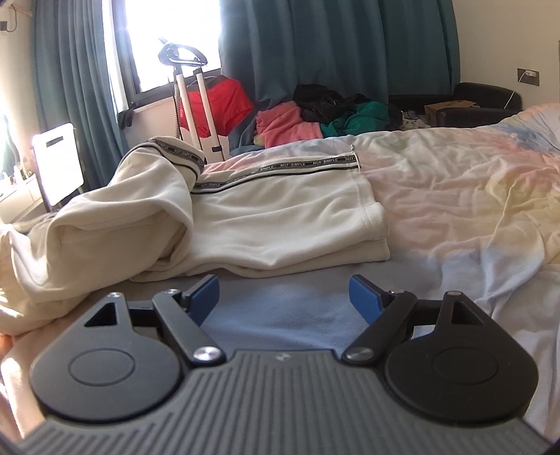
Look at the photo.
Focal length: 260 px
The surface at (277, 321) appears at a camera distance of two hundred nine millimetres.
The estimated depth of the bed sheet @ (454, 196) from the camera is three hundred forty-two millimetres.
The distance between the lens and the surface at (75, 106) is one thousand two hundred forty-seven millimetres.
